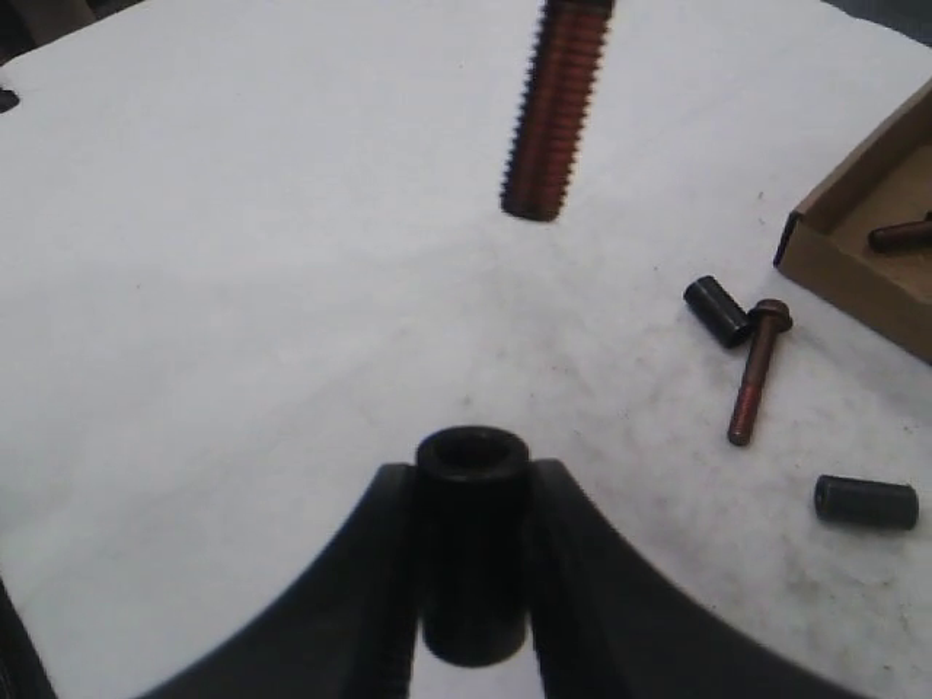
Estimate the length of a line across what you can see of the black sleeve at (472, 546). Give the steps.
True size ≈ 3.7 cm
Edges: (472, 425), (472, 667)
Apparent size = 667 - 425 = 242 px
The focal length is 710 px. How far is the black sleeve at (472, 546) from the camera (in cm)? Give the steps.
Depth = focal length · true size / apparent size = 710 · 3.7 / 242 = 10.9 cm
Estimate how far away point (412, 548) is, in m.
0.104
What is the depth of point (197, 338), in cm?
38.5
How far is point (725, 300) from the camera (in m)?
0.349
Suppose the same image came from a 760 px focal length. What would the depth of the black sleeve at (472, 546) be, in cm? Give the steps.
Depth = focal length · true size / apparent size = 760 · 3.7 / 242 = 11.6 cm
